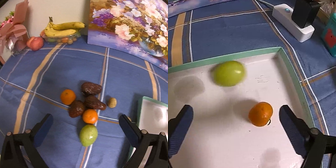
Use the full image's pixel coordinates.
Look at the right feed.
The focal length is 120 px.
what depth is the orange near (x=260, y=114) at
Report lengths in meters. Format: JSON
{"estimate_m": 0.152}
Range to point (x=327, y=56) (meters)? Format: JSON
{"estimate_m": 0.244}
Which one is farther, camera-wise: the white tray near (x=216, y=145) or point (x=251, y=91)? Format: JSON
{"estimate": "point (x=251, y=91)"}
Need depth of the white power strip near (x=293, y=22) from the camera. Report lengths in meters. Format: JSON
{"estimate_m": 0.243}
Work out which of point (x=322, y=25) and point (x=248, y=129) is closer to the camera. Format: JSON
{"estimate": "point (x=248, y=129)"}
